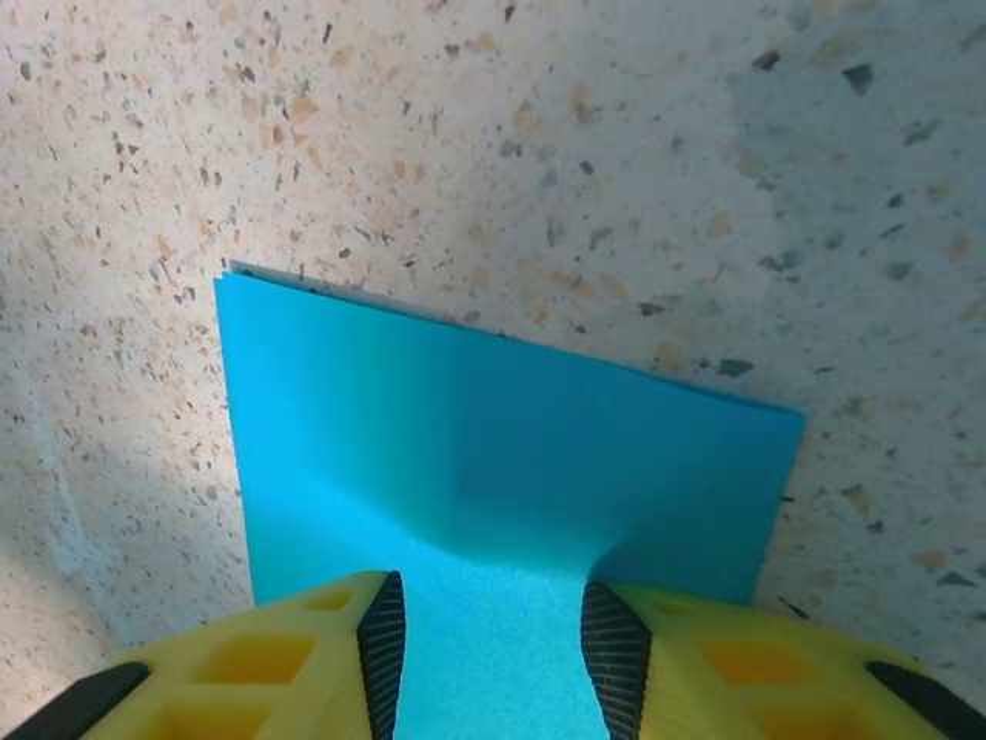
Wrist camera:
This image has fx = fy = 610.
Counting only the direction the gripper points, the blue sheet at [495, 469] is ahead of the jaw tips by 0.7 cm.
Looking through the wrist camera, the vertical separation between the gripper's forward line and the blue sheet at [495, 469] is 2.0 cm up.
